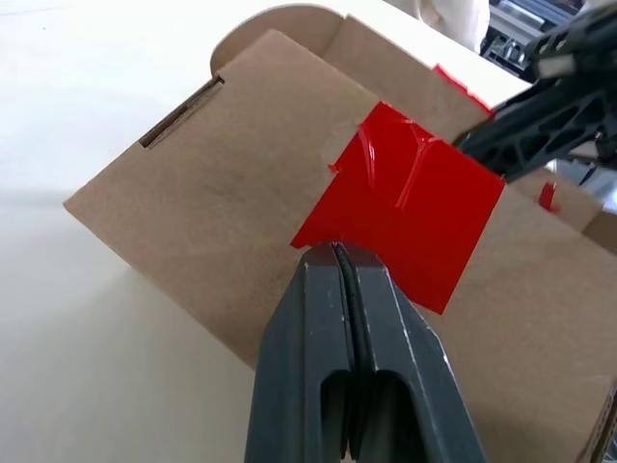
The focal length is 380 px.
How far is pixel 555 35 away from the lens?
14.6 cm

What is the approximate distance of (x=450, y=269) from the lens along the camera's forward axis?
4.21 inches

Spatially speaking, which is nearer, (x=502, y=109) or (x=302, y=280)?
(x=302, y=280)

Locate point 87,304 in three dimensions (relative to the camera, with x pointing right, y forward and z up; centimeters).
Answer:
(-7.3, 12.4, -2.3)

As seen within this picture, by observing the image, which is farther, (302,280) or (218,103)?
(218,103)

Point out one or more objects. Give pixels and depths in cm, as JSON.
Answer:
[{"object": "red tape", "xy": [399, 202], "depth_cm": 11.0}]

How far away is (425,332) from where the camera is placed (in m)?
0.064

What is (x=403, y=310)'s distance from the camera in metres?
0.067

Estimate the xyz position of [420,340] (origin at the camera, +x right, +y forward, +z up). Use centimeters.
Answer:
(1.9, 6.3, -1.8)

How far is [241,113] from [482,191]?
7.7 cm

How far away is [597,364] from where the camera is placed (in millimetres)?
104

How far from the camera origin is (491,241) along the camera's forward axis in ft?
0.365

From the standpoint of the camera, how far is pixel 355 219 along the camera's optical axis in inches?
4.24

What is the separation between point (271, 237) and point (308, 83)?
5.3 centimetres

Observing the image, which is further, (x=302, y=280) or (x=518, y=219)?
(x=518, y=219)

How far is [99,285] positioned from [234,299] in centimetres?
6.4

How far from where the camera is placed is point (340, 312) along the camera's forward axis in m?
0.066
